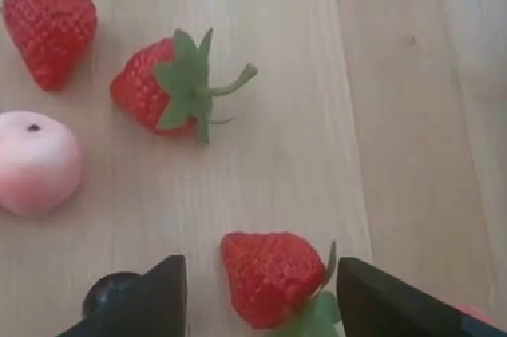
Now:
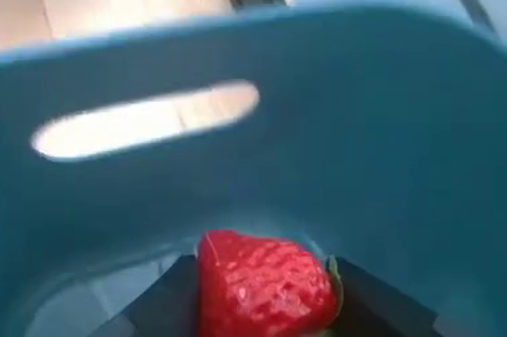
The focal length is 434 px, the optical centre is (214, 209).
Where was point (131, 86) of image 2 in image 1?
out of view
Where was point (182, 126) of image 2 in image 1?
out of view
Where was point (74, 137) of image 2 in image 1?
out of view
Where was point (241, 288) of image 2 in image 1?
moved
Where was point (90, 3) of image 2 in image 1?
out of view
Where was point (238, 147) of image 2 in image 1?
out of view
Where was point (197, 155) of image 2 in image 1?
out of view
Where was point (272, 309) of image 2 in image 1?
moved
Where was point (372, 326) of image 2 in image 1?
on the gripper
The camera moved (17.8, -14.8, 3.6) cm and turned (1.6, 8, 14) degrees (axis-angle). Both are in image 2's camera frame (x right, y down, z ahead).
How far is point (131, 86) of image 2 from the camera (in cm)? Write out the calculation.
In image 1: out of view, so can't triangulate
Depth by eye ≈ 10.0 cm
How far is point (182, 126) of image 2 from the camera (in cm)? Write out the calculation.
In image 1: out of view, so can't triangulate
Depth by eye ≈ 21.6 cm
